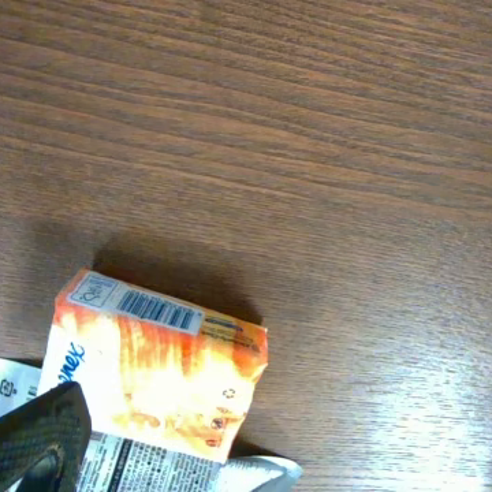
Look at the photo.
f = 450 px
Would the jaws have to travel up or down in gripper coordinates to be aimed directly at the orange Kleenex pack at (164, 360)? Down.
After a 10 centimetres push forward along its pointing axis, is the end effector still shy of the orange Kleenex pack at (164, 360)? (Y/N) N.
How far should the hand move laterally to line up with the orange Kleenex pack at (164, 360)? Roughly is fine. Left 0.05 metres.
